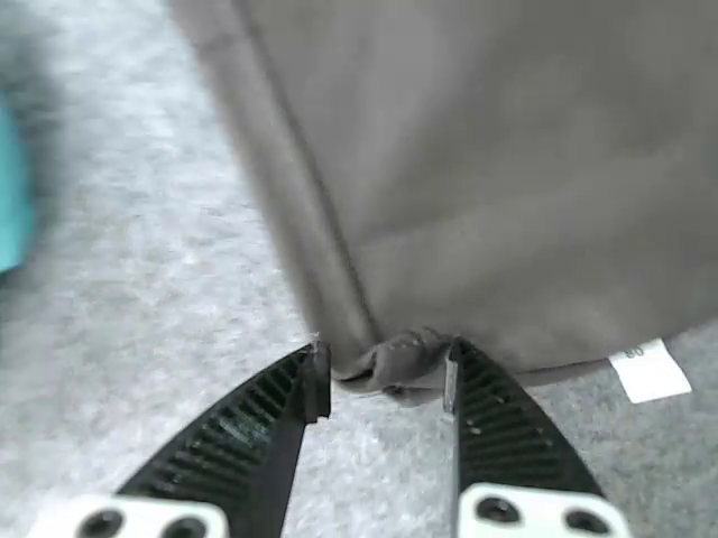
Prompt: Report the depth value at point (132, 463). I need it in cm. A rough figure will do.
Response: Approximately 17 cm

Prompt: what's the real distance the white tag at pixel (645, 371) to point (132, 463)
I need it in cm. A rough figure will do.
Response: Approximately 16 cm

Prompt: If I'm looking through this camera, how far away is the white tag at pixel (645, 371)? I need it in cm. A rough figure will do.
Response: Approximately 15 cm

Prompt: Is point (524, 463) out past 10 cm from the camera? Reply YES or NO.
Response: NO

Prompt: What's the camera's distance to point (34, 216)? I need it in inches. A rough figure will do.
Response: Approximately 6 in

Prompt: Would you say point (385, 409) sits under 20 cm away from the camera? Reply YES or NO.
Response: YES

